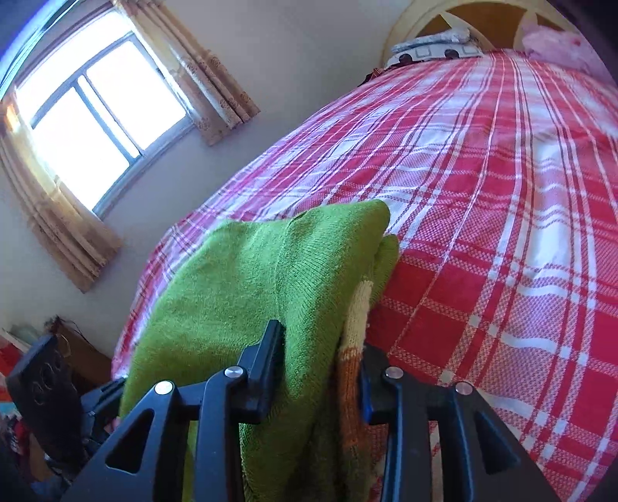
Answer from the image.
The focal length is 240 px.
further back: pixel (426, 352) or pixel (119, 286): Pixel (119, 286)
further back: pixel (138, 149) or pixel (337, 253): Pixel (138, 149)
further back: pixel (233, 84) or pixel (377, 114): Pixel (233, 84)
